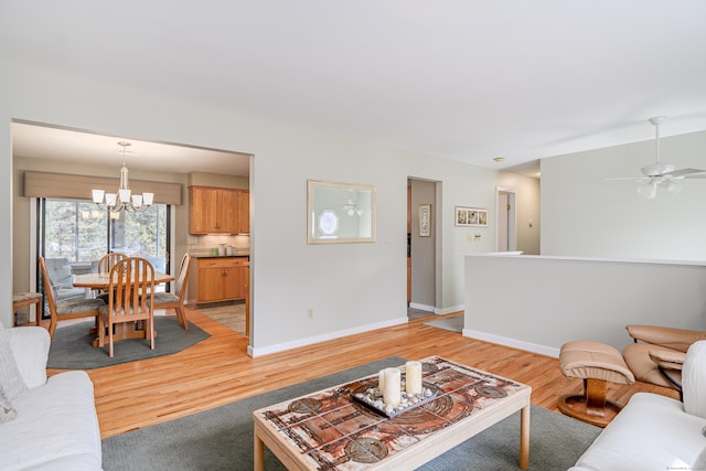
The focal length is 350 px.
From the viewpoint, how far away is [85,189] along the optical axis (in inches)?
218

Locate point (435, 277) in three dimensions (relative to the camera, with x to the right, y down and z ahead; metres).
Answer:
(1.35, 0.69, 5.84)

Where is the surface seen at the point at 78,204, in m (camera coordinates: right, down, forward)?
(-4.46, -0.50, 5.77)

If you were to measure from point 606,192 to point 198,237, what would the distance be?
667 cm

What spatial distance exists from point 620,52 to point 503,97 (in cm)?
91

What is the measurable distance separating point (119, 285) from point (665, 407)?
4508 millimetres

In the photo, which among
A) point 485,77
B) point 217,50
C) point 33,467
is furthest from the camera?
point 485,77

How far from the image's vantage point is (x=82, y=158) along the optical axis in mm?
5262

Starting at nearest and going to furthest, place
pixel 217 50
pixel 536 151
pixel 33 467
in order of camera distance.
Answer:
1. pixel 33 467
2. pixel 217 50
3. pixel 536 151

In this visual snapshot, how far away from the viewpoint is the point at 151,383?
10.0 ft

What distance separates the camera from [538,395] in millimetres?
2807

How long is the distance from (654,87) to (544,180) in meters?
2.73

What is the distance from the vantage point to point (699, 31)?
2115 millimetres

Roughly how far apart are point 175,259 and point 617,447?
679cm

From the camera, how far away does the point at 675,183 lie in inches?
143

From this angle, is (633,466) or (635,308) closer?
(633,466)

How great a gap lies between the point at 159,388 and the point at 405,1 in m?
3.31

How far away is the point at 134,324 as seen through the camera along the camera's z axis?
14.6 ft

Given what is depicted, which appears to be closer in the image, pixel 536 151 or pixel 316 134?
pixel 316 134

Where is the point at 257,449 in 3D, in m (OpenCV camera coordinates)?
(-0.45, 1.00, 1.66)

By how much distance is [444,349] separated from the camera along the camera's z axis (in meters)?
3.94

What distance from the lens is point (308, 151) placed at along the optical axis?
413 cm

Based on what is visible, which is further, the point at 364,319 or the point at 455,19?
the point at 364,319
